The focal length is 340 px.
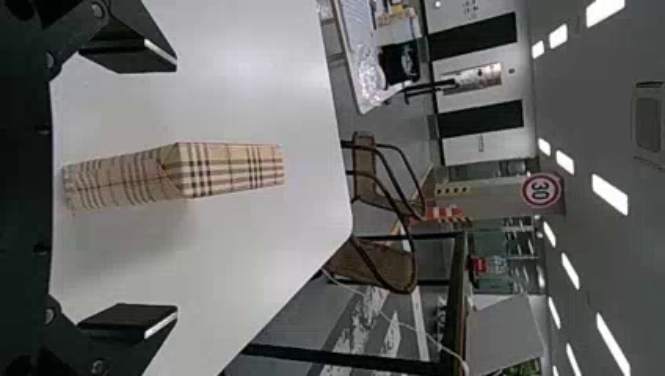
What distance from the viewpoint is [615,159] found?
4.252m

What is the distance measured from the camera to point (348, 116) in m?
3.323

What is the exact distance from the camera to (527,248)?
379.78 inches

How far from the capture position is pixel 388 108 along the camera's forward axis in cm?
533.1

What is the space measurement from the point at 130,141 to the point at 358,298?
3.035 m

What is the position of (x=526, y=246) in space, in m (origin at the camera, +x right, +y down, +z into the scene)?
(5.366, 1.723, 9.653)

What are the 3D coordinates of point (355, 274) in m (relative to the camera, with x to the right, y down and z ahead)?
(0.074, 0.380, 1.461)

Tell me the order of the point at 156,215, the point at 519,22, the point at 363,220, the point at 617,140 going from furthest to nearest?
the point at 519,22
the point at 617,140
the point at 363,220
the point at 156,215

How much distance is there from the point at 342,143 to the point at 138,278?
1.639m

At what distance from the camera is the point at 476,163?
31.914 feet

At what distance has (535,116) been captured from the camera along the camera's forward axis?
8.889 metres

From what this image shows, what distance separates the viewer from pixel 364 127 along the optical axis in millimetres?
4185

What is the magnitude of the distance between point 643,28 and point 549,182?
5.894 ft

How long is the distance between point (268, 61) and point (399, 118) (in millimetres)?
5692

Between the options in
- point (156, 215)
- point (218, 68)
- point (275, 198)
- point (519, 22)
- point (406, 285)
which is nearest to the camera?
point (156, 215)

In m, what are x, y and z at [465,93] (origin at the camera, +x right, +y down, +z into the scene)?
(3.510, -2.582, 9.378)

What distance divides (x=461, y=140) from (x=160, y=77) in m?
10.171

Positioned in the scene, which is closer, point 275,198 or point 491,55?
point 275,198

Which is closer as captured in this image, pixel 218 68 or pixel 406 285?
pixel 218 68

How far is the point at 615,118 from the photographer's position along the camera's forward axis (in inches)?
162.63

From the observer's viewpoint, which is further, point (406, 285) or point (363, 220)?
point (363, 220)

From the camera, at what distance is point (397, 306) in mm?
4167

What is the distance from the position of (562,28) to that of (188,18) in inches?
288.52
